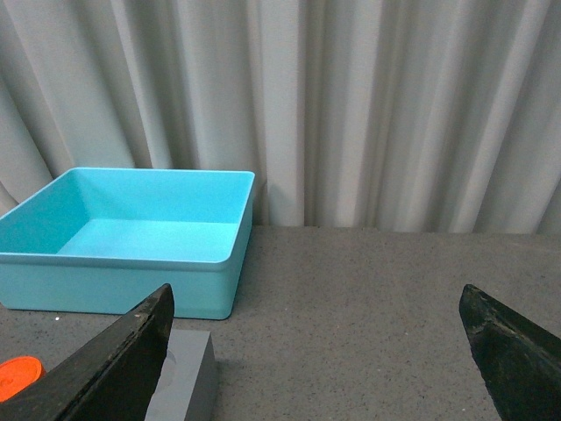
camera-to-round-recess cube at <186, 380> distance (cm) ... 28.2
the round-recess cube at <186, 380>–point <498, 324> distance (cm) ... 26.1
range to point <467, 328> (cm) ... 9.6
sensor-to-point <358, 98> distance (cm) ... 51.6
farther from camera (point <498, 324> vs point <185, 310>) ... point <185, 310>
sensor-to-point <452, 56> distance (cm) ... 47.8
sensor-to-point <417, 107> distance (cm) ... 53.9
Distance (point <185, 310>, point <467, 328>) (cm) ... 37.7
